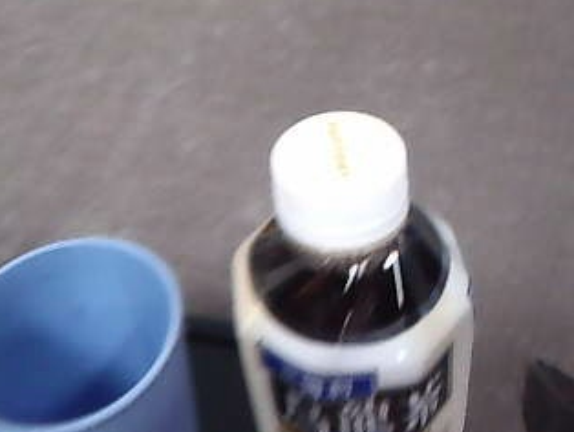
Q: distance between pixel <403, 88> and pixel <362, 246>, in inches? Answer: approximately 13.8 inches
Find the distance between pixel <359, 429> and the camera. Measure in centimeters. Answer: approximately 20.9 centimeters
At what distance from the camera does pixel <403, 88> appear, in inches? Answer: approximately 20.5 inches
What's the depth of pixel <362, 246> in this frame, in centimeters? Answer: approximately 18.4 centimeters
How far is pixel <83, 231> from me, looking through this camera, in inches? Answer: approximately 18.0 inches
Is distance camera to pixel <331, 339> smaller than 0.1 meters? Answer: no
